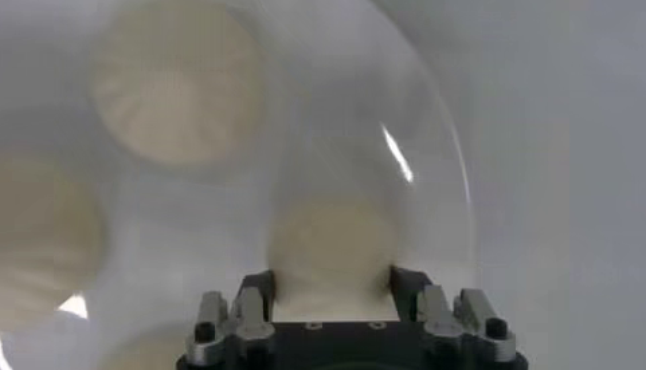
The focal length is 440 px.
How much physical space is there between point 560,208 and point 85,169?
0.966 ft

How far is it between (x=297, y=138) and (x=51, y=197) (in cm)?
12.5

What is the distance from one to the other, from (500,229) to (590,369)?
0.133m

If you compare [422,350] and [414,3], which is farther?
[414,3]

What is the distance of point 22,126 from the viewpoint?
206 millimetres

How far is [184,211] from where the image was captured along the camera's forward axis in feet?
0.763

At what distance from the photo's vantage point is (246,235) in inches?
9.54

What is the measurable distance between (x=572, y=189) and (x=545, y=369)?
0.127 m

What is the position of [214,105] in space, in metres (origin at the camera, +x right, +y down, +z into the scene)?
(-0.057, -0.042, 0.229)

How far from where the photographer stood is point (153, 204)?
228 mm

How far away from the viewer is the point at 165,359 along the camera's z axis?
23.0 cm

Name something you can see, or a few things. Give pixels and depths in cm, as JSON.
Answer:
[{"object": "plate", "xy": [431, 126], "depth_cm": 24.8}]

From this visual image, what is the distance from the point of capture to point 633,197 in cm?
32.0

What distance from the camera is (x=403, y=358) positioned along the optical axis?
0.473 ft

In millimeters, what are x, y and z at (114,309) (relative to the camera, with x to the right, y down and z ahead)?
(-107, 64, 225)

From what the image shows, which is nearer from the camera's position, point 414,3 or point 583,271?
point 414,3

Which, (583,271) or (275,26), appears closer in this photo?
(275,26)

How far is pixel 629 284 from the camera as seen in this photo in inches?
12.81
